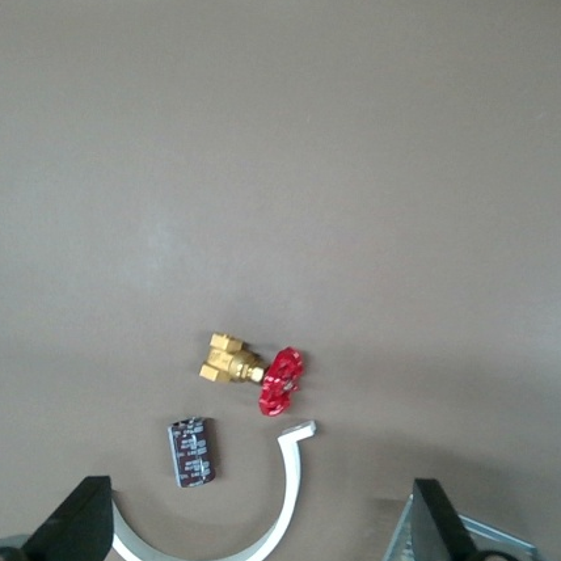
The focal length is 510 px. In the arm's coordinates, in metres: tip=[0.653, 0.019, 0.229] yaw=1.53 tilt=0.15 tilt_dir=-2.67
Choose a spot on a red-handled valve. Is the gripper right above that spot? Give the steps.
Red-handled valve: pixel (258, 372)
Where the gripper would land: (304, 406)
Offset right in the image ≈ -0.031 m
Offset up in the image ≈ 0.028 m
Image right, in the arm's axes = (cos(yaw), sin(yaw)) = (cos(1.53), sin(1.53)) = (0.041, 0.999)
Image up, in the arm's axes = (-sin(yaw), cos(yaw)) = (-0.999, 0.041)
Move = offset right * image right + offset up * image up = -0.031 * (0.041, 0.999) + 0.028 * (-0.999, 0.041) = (-0.029, -0.030) m
Goal = tip + move = (0.653, 0.019) + (-0.029, -0.030) = (0.624, -0.011) m
Length of the move = sqrt((-0.029)^2 + (-0.030)^2) = 0.042 m
Lined up (within 0.02 m)? 0.042 >= 0.02, so no
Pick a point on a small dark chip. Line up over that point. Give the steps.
Small dark chip: pixel (192, 452)
Where the gripper would land: (304, 406)
Offset right in the image ≈ -0.083 m
Offset up in the image ≈ -0.030 m
Image right, in the arm's axes = (cos(yaw), sin(yaw)) = (cos(1.53), sin(1.53)) = (0.041, 0.999)
Image up, in the arm's axes = (-sin(yaw), cos(yaw)) = (-0.999, 0.041)
Move = offset right * image right + offset up * image up = -0.083 * (0.041, 0.999) + (-0.030) * (-0.999, 0.041) = (0.027, -0.084) m
Goal = tip + move = (0.653, 0.019) + (0.027, -0.084) = (0.680, -0.065) m
Length of the move = sqrt(0.027^2 + (-0.084)^2) = 0.088 m
Already lined up (within 0.02 m)? 0.088 >= 0.02, so no
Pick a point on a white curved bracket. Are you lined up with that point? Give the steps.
White curved bracket: pixel (254, 549)
Where the gripper would land: (304, 406)
Offset right in the image ≈ -0.040 m
Offset up in the image ≈ -0.108 m
Image right, in the arm's axes = (cos(yaw), sin(yaw)) = (cos(1.53), sin(1.53)) = (0.041, 0.999)
Image up, in the arm's axes = (-sin(yaw), cos(yaw)) = (-0.999, 0.041)
Move = offset right * image right + offset up * image up = -0.040 * (0.041, 0.999) + (-0.108) * (-0.999, 0.041) = (0.106, -0.044) m
Goal = tip + move = (0.653, 0.019) + (0.106, -0.044) = (0.759, -0.025) m
Length of the move = sqrt(0.106^2 + (-0.044)^2) = 0.115 m
Lined up (within 0.02 m)? 0.115 >= 0.02, so no
